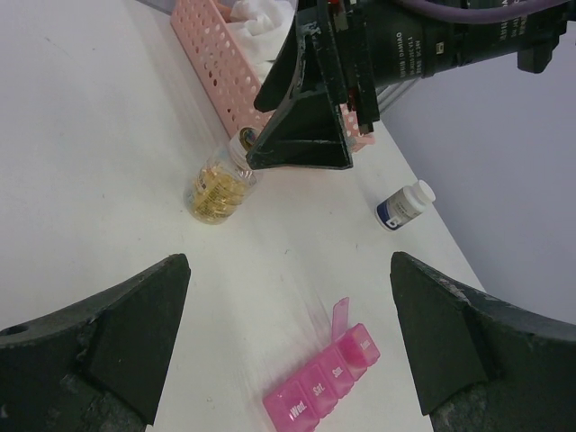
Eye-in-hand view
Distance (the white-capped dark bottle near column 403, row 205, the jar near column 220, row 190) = 328 millimetres.
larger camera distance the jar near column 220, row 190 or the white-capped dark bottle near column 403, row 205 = The white-capped dark bottle.
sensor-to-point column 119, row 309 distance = 90 millimetres.
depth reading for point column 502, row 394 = 70 millimetres.
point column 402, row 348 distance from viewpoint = 429 millimetres.
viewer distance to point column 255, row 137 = 299 millimetres.
